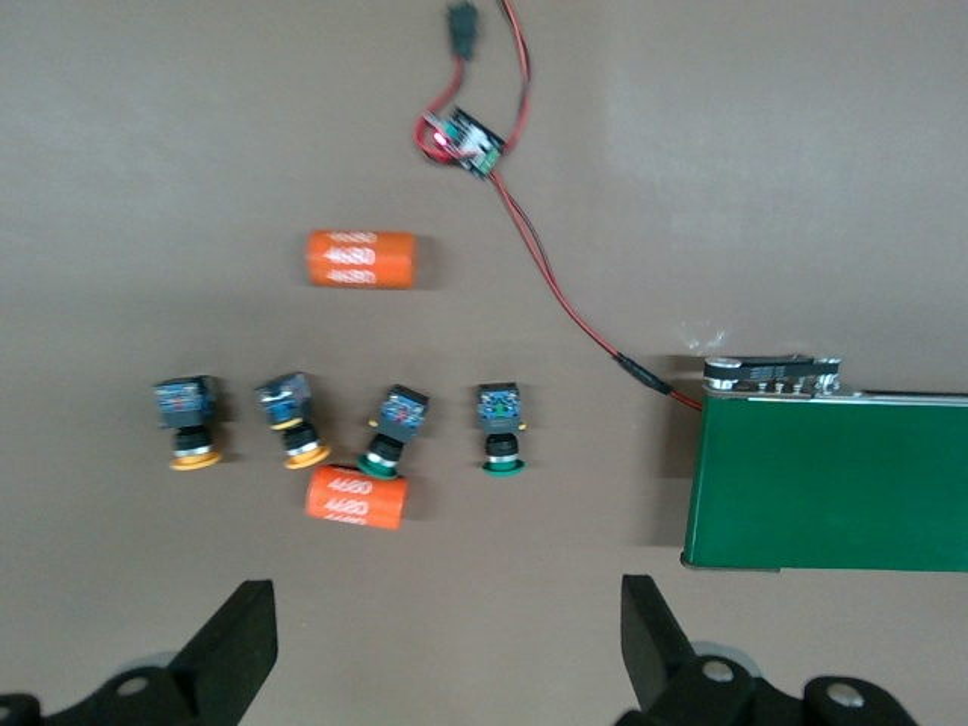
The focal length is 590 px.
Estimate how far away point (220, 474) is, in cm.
54.5
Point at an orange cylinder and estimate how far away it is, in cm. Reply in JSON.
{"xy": [344, 257], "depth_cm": 45.6}
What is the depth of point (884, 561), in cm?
49.1
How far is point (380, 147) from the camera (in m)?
0.477
